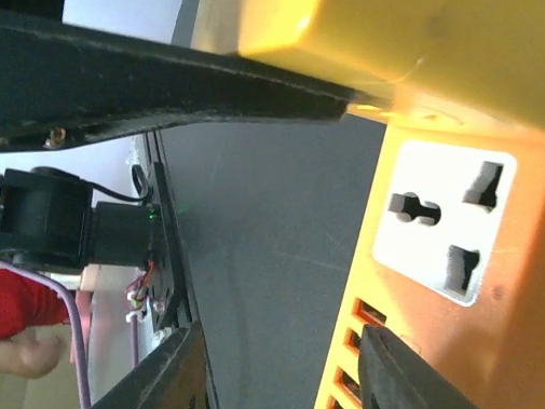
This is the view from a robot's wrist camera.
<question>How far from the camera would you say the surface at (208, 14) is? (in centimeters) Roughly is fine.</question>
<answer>8 cm.</answer>
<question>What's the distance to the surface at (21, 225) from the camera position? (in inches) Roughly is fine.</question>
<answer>14 in.</answer>
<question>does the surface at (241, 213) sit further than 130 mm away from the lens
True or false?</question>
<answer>True.</answer>
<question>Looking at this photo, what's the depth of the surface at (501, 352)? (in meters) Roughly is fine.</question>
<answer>0.08 m.</answer>
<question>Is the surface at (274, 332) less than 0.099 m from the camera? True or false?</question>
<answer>False.</answer>
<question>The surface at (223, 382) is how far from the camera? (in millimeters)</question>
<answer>266 mm.</answer>
